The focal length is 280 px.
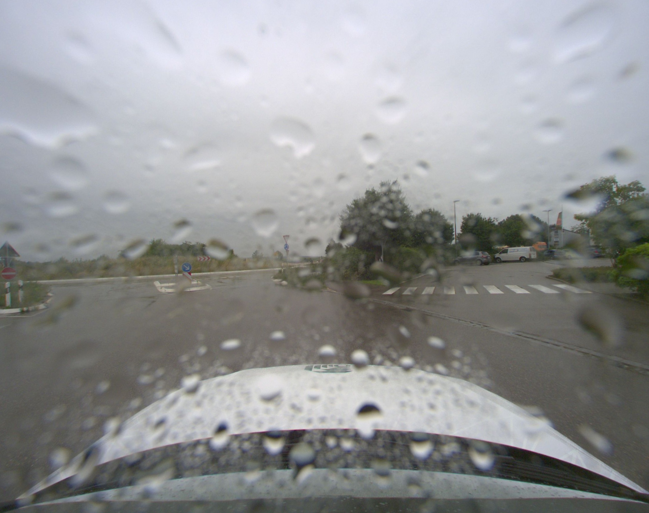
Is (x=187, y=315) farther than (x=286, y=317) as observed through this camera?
Yes

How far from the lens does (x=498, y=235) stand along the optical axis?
123ft

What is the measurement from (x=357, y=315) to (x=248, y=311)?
3555mm

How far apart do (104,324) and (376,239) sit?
44.9ft

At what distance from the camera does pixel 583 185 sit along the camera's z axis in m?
12.3

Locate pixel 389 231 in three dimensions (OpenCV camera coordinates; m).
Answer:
(3.90, -1.49, 16.85)

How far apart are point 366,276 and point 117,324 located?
14340 mm

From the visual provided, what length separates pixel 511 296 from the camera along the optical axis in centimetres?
918

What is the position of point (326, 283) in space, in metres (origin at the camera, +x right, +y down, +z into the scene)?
(0.16, 1.68, 17.36)

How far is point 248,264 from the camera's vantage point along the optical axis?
41388 millimetres

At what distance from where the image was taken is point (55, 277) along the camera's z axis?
97.5 feet

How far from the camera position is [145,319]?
834cm

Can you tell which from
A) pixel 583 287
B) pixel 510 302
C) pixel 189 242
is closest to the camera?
pixel 510 302

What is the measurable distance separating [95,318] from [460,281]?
50.7 feet

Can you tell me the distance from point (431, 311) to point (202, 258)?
32.8 m

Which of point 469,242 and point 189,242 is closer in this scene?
point 469,242

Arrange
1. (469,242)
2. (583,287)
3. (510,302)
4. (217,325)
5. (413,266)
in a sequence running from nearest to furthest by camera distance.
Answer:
(217,325) → (510,302) → (583,287) → (413,266) → (469,242)

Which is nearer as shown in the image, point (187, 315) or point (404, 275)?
point (187, 315)

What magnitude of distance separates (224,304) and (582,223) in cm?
1587

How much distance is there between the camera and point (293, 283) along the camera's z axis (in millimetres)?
18596

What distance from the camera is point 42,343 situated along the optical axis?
631 cm

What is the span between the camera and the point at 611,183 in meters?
11.4

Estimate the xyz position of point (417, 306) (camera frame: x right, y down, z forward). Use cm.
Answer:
(281, 150, 848)
